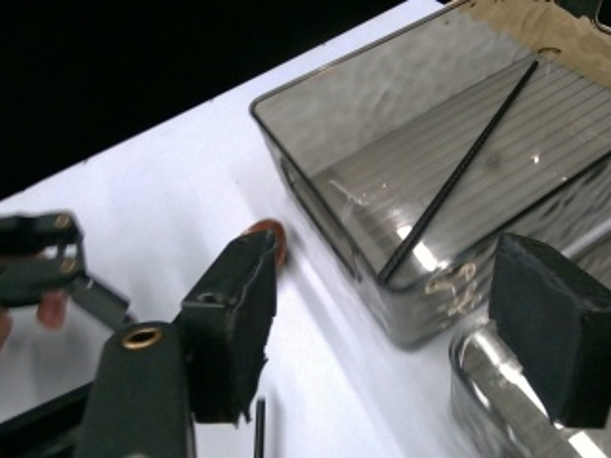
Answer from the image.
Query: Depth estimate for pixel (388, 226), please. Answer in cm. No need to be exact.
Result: Approximately 27 cm.
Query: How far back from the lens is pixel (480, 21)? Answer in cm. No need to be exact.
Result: Approximately 29 cm.
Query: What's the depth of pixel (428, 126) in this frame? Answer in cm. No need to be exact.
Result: Approximately 31 cm.
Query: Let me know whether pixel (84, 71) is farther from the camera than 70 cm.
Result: No.
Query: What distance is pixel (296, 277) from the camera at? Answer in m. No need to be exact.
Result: Approximately 0.27 m.
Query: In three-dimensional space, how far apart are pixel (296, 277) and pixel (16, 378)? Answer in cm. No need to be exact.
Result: Approximately 19 cm.
